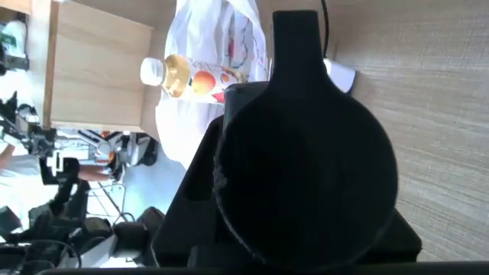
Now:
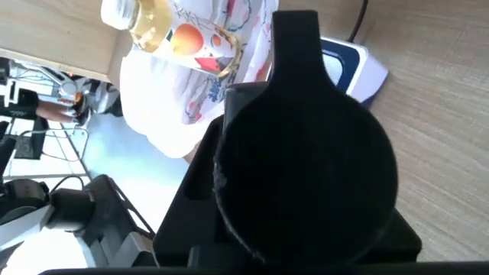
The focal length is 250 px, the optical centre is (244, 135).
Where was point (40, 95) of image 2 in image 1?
[79, 160]
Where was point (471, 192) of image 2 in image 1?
[437, 145]
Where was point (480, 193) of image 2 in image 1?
[443, 144]
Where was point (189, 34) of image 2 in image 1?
[204, 78]
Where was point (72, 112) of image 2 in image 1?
[108, 170]
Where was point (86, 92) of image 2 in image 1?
[118, 149]
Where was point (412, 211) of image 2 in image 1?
[400, 172]
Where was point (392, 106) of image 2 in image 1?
[366, 96]
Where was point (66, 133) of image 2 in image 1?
[105, 190]
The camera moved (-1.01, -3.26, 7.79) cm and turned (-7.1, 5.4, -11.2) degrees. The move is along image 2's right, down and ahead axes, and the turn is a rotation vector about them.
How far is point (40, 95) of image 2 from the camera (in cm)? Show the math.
Same point in image 1: (79, 160)
Lens distortion: small
With the camera's turn undone = (79, 160) rotated by (7.1, -5.4, 11.2) degrees = (43, 92)
Shift in x = 43 - 40 = 3 px, too small to triangulate
Estimated depth ≈ 269.7 cm
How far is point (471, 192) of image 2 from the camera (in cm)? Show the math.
Same point in image 1: (437, 145)
Lens distortion: small
With the camera's turn undone = (437, 145) rotated by (7.1, -5.4, 11.2) degrees = (399, 147)
Shift in x = 399 - 471 = -72 px
Pixels from centre = 399 - 244 = 155 px
Depth = (focal length × move right - pixels from centre × move ahead) / shift = (250 × (-1.01) - 155 × 7.79) / (-72) = (-252.5 - 1207.45) / (-72) = -1459.95 / (-72) = 20.3 cm
